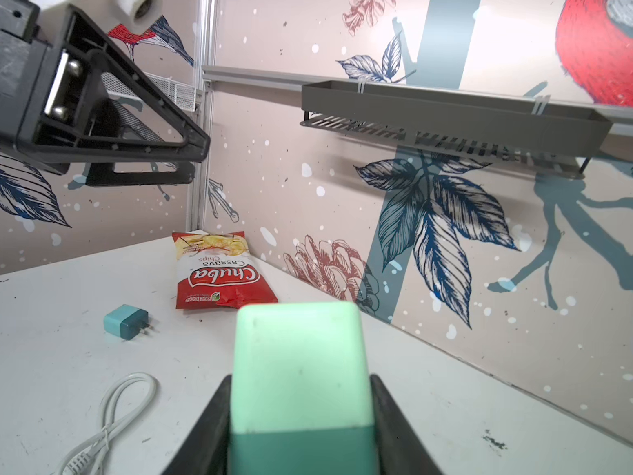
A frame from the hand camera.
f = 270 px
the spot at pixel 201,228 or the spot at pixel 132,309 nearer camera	the spot at pixel 132,309
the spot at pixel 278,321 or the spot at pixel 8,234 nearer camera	the spot at pixel 278,321
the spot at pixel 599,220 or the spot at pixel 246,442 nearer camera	the spot at pixel 246,442
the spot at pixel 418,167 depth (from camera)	56cm
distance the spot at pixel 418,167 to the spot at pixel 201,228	66cm
